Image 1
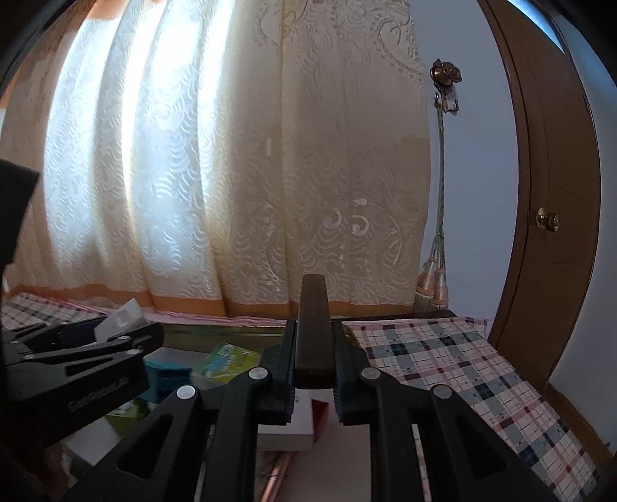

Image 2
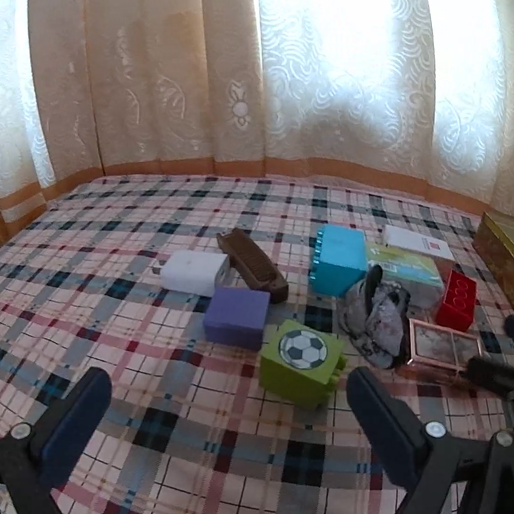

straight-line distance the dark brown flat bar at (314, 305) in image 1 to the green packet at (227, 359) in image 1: 13 cm
